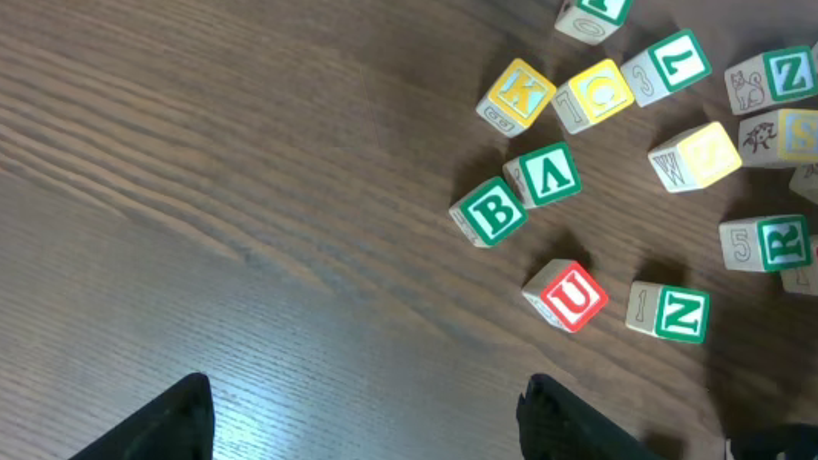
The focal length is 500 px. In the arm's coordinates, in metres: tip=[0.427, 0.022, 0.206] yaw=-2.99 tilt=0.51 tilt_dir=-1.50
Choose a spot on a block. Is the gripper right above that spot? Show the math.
Block: pixel (694, 158)
Where the gripper would land: (345, 302)
Offset right in the picture ≈ 0.201 m
Offset up in the picture ≈ 0.086 m
Picture right, in the arm's axes = (cos(yaw), sin(yaw)) = (cos(-2.99), sin(-2.99)) = (-0.989, -0.151)
Picture up, in the arm's axes = (-sin(yaw), cos(yaw)) = (0.151, -0.989)
Move = offset right · picture right + offset up · picture up = 0.201 · (-0.989, -0.151) + 0.086 · (0.151, -0.989) = (-0.186, -0.115) m
New position = tip + move = (0.427, 0.022) + (-0.186, -0.115) = (0.241, -0.093) m
Distance to move = √((-0.186)² + (-0.115)²) = 0.219 m
Lined up (within 0.02 m)? 0.219 ≥ 0.02, so no
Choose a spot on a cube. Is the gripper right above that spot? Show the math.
Cube: pixel (566, 295)
Where the gripper would land: (345, 302)
Offset right in the picture ≈ 0.125 m
Offset up in the picture ≈ 0.007 m
Picture right, in the arm's axes = (cos(yaw), sin(yaw)) = (cos(-2.99), sin(-2.99)) = (-0.989, -0.151)
Picture up, in the arm's axes = (-sin(yaw), cos(yaw)) = (0.151, -0.989)
Move = offset right · picture right + offset up · picture up = 0.125 · (-0.989, -0.151) + 0.007 · (0.151, -0.989) = (-0.123, -0.026) m
New position = tip + move = (0.427, 0.022) + (-0.123, -0.026) = (0.304, -0.004) m
Distance to move = √((-0.123)² + (-0.026)²) = 0.126 m
Lined up (within 0.02 m)? 0.126 ≥ 0.02, so no
